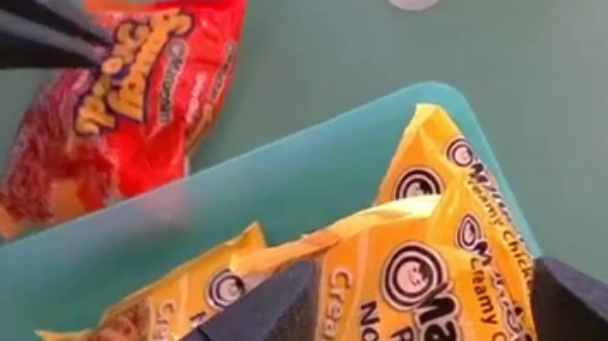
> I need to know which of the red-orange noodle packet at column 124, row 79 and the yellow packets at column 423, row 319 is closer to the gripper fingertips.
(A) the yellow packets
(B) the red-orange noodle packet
(A) the yellow packets
